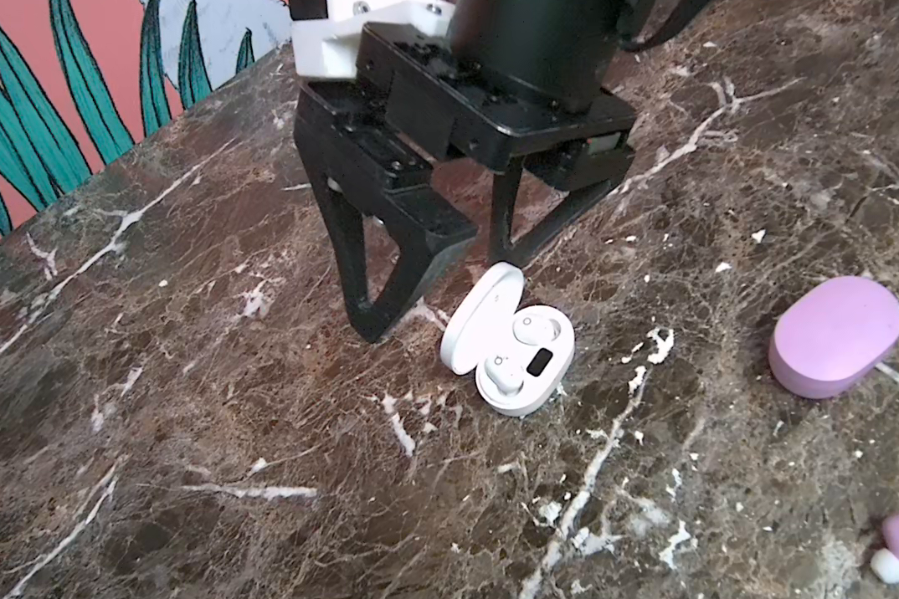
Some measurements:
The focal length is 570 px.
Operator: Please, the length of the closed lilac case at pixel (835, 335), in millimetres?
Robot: 63 millimetres.
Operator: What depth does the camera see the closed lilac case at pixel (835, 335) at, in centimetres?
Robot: 25.3 centimetres.
